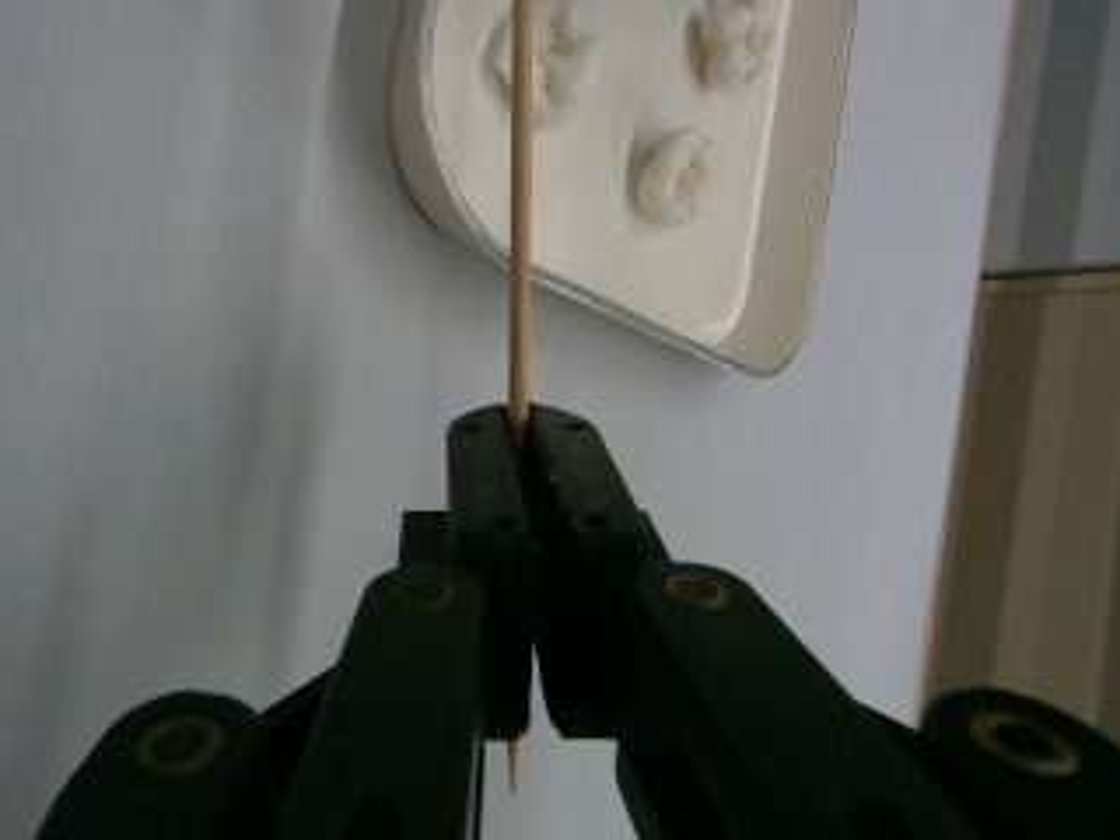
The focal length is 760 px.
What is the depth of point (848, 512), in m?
0.299
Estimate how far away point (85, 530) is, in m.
0.106
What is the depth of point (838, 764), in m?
0.050
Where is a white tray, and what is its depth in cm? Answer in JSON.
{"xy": [705, 281], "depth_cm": 20.8}
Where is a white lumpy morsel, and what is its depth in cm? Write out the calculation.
Position in the image: (677, 169)
Opposite edges: (673, 131), (673, 225)
Size in pixels = 225 - 131 = 94 px
Actual size ≈ 2.2 cm
Depth = focal length · actual size / size in pixels = 760 · 2.2 / 94 = 17.8 cm
